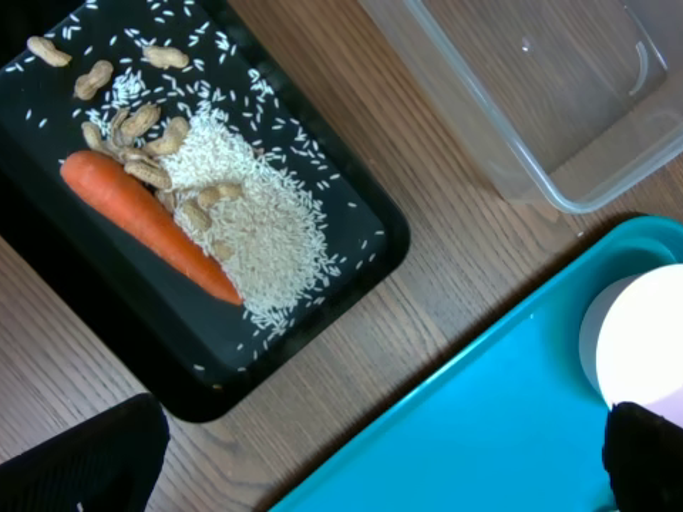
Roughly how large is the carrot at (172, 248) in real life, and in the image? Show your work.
Real size ≈ 13.0 cm
Endpoints: (71, 155), (231, 302)
Size in pixels = √((231 − 71)² + (302 − 155)²) = 217 px
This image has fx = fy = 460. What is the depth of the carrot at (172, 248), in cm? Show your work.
Distance = focal length × real size / size in pixels = 460 × 13.0 / 217 = 27.6 cm
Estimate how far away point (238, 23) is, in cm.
29.8
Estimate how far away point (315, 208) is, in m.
0.315
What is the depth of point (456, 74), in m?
0.233
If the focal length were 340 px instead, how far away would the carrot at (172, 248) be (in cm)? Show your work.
Distance = focal length × real size / size in pixels = 340 × 13.0 / 217 = 20.4 cm
